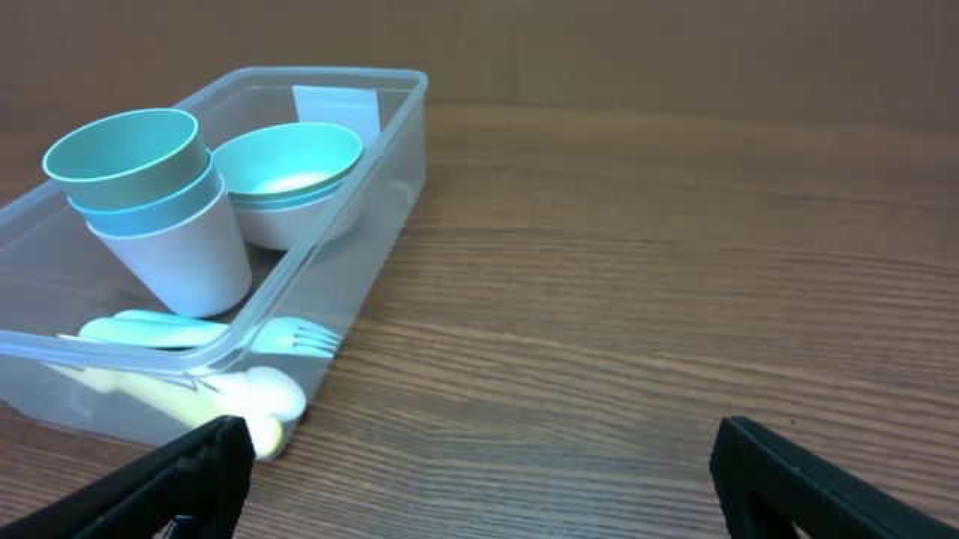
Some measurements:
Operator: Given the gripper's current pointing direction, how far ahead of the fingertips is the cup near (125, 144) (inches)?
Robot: 8.7 in along the approach axis.
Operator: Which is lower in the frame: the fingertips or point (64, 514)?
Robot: Point (64, 514) is lower in the frame.
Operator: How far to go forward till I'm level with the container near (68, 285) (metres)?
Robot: Estimated 0.191 m.
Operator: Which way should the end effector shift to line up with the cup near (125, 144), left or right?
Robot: Left, as far as I can tell.
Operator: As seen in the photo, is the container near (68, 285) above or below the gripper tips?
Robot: In the photo, the container near (68, 285) is above the gripper tips.
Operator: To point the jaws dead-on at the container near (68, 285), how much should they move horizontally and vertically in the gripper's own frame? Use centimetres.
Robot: Shift 25.1 cm to the left and 6.1 cm down.
